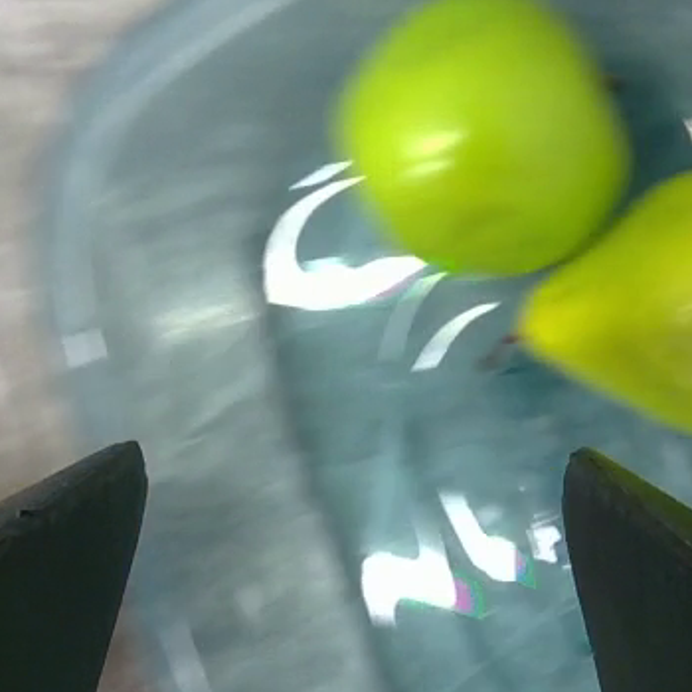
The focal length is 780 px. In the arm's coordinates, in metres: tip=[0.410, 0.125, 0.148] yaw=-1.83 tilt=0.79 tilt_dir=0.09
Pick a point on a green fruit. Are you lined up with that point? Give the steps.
Green fruit: at (481, 129)
Where the gripper would land if it went straight down: (492, 370)
Offset right in the image ≈ 0.012 m
Offset up in the image ≈ 0.071 m
Image right, in the arm's axes = (cos(yaw), sin(yaw)) = (cos(-1.83), sin(-1.83)) = (-0.256, -0.967)
Image up, in the arm's axes = (-sin(yaw), cos(yaw)) = (0.967, -0.256)
Move = offset right × image right + offset up × image up = 0.012 × (-0.256, -0.967) + 0.071 × (0.967, -0.256) = (0.066, -0.030) m
Goal = tip + move = (0.410, 0.125) + (0.066, -0.030) = (0.476, 0.095) m
Distance to move = √(0.066² + (-0.030)²) = 0.072 m
Lined up (within 0.02 m)? 0.072 ≥ 0.02, so no
